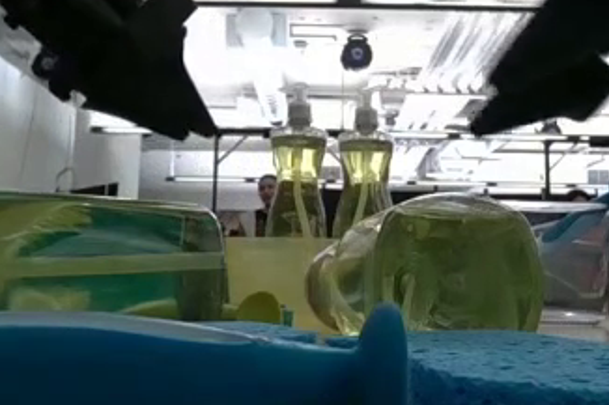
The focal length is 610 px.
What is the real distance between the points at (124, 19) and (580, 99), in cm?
26.0
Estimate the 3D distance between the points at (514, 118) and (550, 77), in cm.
3.6
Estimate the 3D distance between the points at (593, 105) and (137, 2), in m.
0.275
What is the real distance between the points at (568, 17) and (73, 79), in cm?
33.9
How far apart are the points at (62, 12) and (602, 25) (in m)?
0.310
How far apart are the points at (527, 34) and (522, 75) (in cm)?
1.9
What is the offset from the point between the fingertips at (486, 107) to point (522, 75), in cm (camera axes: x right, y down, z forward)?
0.7, -0.8, -3.3
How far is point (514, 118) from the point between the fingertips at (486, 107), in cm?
3.6
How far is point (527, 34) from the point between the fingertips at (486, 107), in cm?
4.4
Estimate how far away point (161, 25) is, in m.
0.349
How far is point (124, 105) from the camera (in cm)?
45.9
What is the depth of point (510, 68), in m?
0.279
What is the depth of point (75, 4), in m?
0.382
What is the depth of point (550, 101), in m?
0.343
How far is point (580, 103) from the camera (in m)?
0.344
